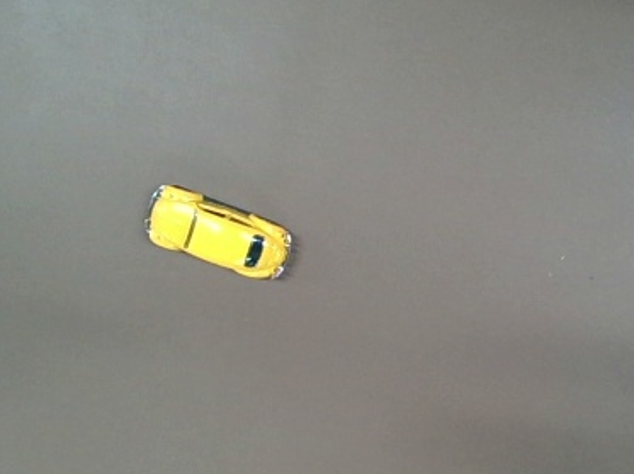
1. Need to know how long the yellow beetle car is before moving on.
That's around 11.0 centimetres.
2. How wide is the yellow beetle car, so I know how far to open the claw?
My estimate is 4.4 centimetres.
